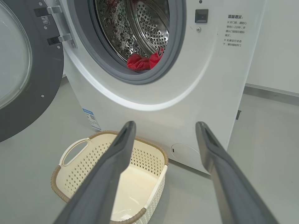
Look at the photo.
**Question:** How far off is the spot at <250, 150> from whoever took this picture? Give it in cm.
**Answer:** The distance from the camera to the spot at <250, 150> is 56.5 cm.

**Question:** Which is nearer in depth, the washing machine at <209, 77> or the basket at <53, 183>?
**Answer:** Of the washing machine at <209, 77> and the basket at <53, 183>, the camera is closer to the washing machine.

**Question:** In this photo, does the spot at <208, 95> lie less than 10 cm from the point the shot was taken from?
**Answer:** No

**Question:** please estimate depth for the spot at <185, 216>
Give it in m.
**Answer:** In camera coordinates, the spot at <185, 216> has a depth of 0.412 m.

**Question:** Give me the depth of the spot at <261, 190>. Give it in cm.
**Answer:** From the viewpoint of this photo, the spot at <261, 190> is 43.4 cm away.

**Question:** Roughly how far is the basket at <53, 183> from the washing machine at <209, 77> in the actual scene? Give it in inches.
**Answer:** distance from the basket at <53, 183> to the washing machine at <209, 77> is roughly 17.7 in

